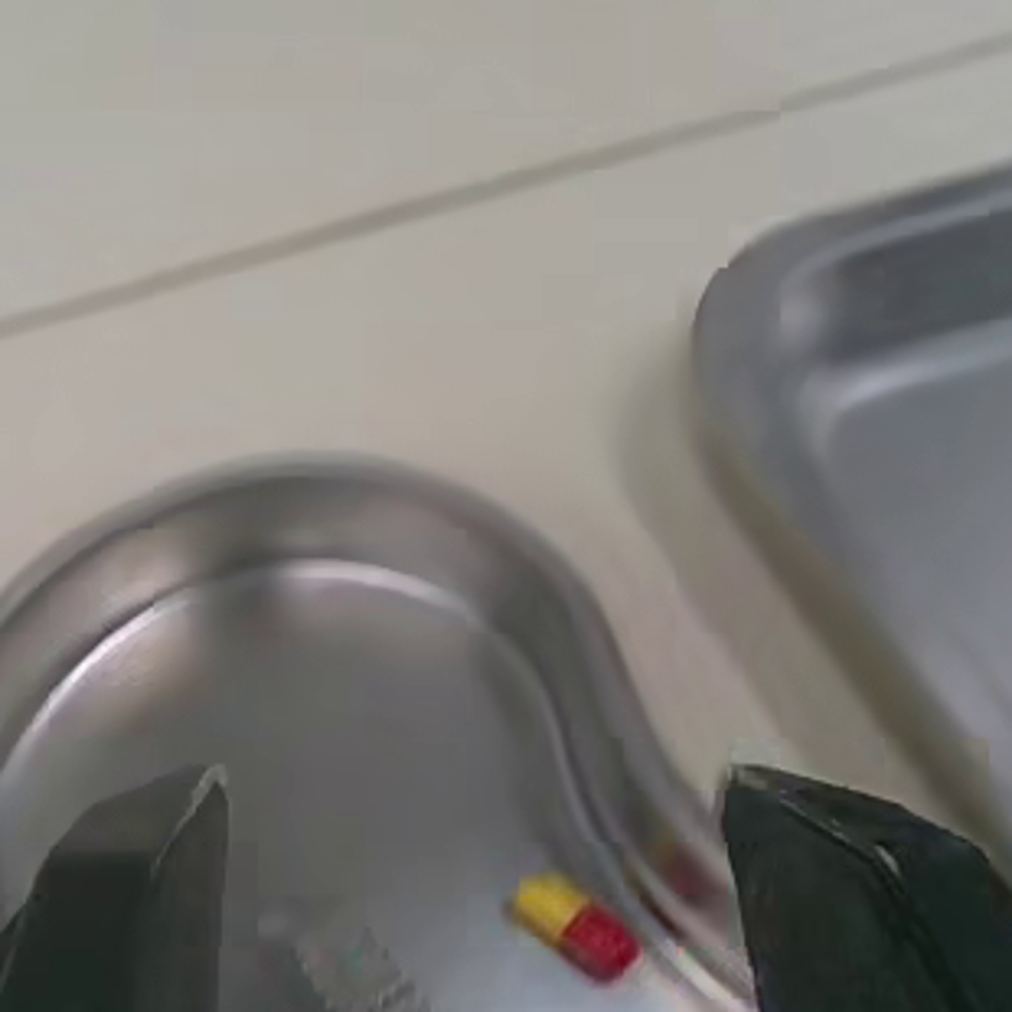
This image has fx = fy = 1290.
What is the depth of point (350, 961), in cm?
19.1
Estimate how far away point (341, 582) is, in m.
0.226
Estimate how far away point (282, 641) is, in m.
0.220
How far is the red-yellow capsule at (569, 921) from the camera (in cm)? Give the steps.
Actual span ≈ 1.9 cm
Edge pixels: (524, 886), (629, 968)
Span in the image = √((629 − 524)² + (968 − 886)²) = 133 px
Distance = focal length × actual span ÷ span in the image = 1290 × 1.9 ÷ 133 = 18.4 cm
